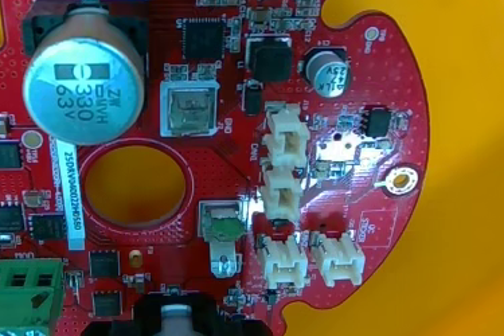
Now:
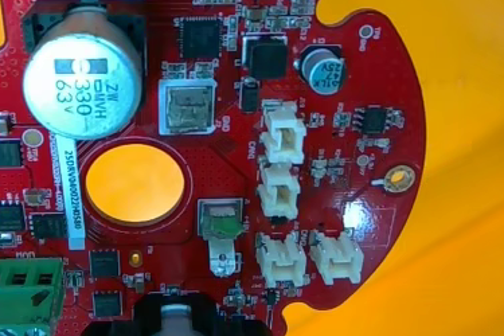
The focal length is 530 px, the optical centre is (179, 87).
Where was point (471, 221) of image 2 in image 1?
out of view
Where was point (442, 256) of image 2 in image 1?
out of view
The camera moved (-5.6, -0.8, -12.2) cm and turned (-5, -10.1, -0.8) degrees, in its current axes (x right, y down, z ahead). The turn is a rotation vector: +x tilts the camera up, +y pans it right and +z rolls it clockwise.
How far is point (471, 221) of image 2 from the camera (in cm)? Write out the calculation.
Match in image 1: out of view, so can't triangulate
Depth ≈ 26.1 cm
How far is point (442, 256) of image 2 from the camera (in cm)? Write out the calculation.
Match in image 1: out of view, so can't triangulate
Depth ≈ 26.2 cm
